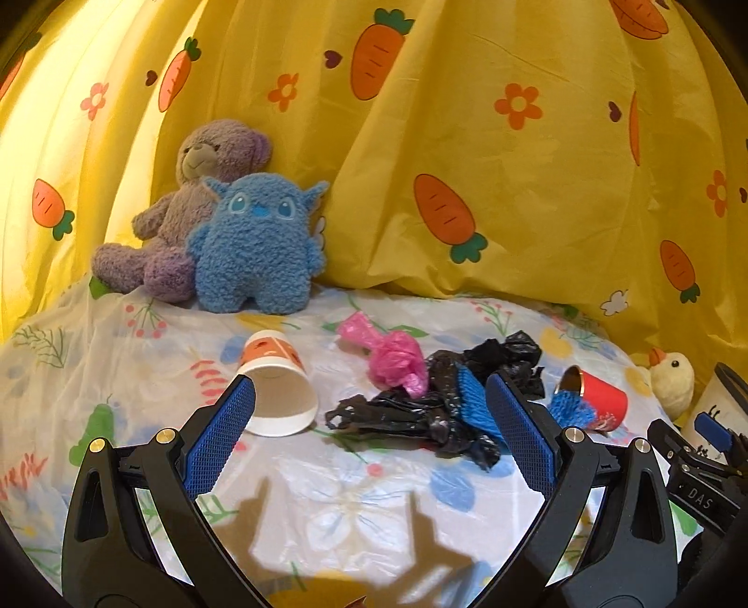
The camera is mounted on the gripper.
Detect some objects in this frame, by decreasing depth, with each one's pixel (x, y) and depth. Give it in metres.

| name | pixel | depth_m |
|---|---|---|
| purple teddy bear | [227, 150] | 0.400 |
| blue plush toy | [256, 243] | 0.337 |
| pink plastic bag | [396, 358] | 0.261 |
| black plastic bag | [519, 356] | 0.252 |
| blue bristle brush | [566, 408] | 0.228 |
| white paper cup | [286, 402] | 0.211 |
| black plastic bag | [434, 416] | 0.209 |
| blue bristle brush | [210, 436] | 0.071 |

